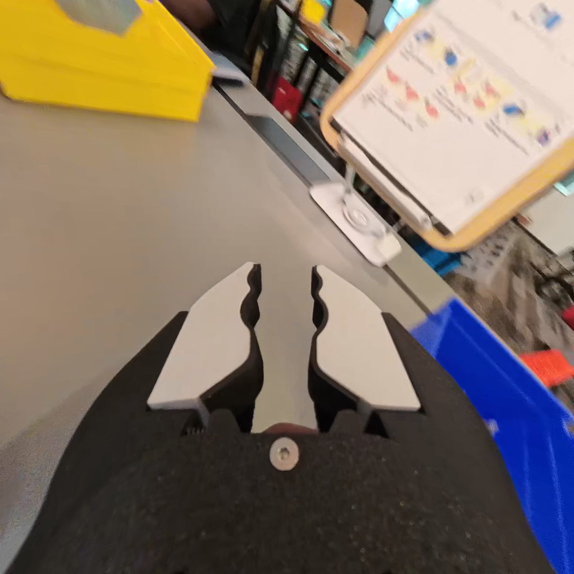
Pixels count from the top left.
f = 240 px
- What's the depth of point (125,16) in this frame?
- ~0.321 m
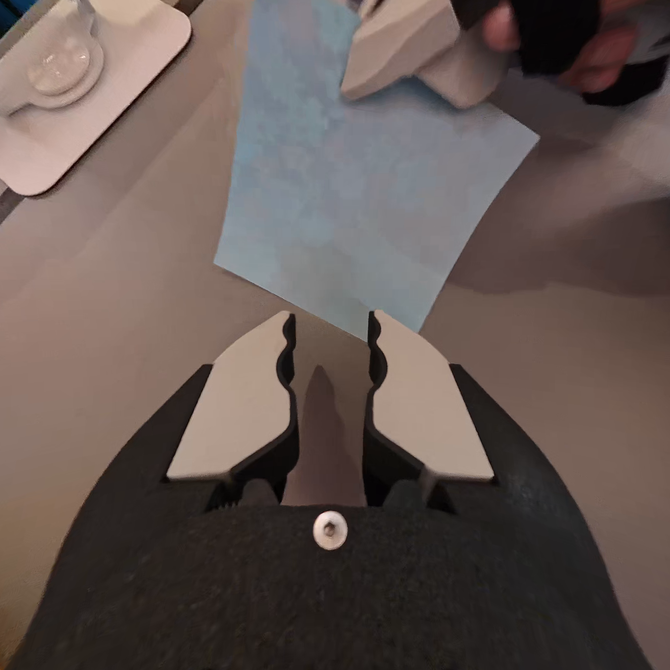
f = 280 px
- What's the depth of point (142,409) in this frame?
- ~0.201 m
